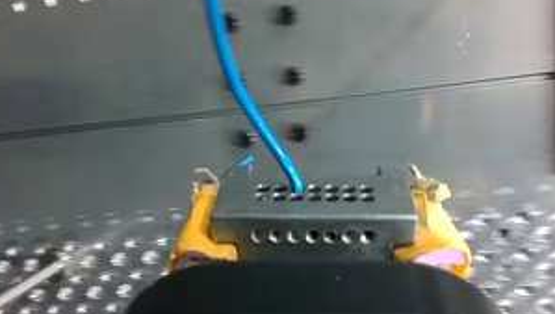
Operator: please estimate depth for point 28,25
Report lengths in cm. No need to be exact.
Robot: 33 cm.
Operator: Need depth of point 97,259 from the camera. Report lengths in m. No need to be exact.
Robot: 0.34 m.
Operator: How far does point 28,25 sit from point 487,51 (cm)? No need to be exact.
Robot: 25 cm.
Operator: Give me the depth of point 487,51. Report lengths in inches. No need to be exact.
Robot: 11 in.
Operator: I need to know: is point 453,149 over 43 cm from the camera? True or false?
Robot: False.
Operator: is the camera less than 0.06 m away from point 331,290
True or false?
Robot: False.
